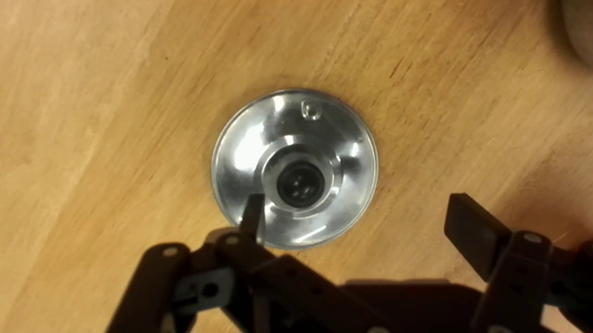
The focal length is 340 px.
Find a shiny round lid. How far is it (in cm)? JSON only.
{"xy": [295, 151], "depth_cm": 18.1}
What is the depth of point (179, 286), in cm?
9.4
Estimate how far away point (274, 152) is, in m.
0.18
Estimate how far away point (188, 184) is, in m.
0.20
